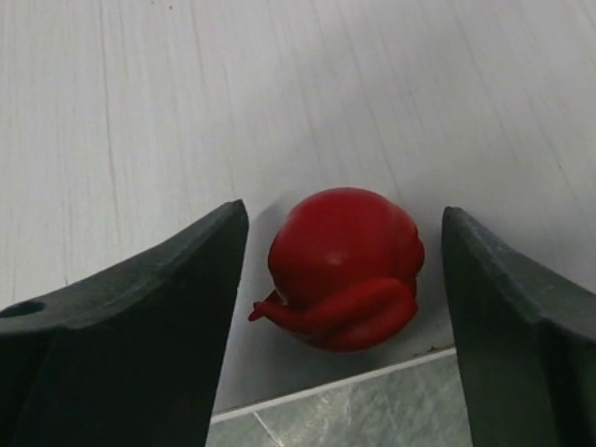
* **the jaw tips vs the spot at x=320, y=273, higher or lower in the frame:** higher
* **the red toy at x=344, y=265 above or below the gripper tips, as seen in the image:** below
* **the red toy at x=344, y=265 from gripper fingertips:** 0.04 m
